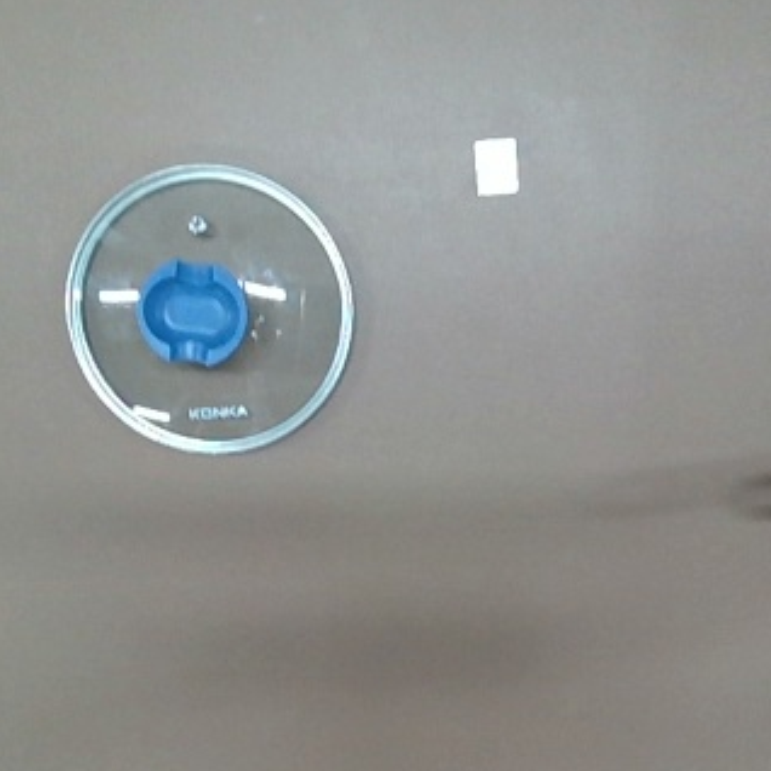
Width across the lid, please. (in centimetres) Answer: 17.4 centimeters
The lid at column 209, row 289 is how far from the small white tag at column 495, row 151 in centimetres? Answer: 19.0 centimeters
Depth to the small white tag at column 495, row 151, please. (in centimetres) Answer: 56.2 centimeters
